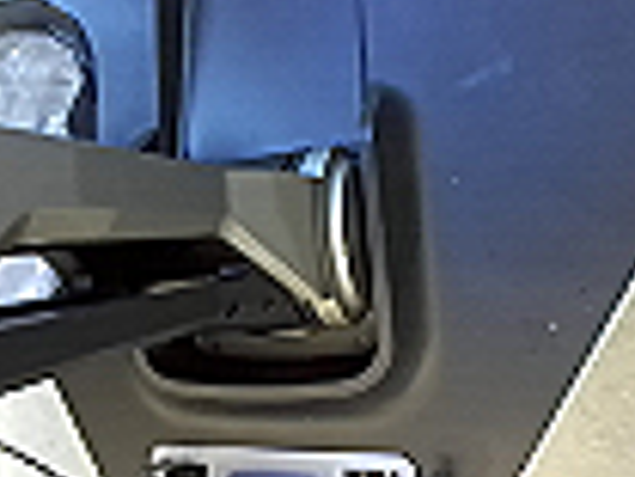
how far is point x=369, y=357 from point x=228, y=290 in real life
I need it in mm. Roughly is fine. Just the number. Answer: 134
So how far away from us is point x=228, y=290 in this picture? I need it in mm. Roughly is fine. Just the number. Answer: 283
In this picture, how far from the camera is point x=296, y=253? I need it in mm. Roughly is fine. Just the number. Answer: 301
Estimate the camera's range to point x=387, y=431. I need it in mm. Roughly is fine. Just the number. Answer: 375
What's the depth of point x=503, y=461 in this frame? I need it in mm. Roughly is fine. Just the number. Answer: 352
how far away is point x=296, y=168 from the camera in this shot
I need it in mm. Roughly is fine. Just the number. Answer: 347
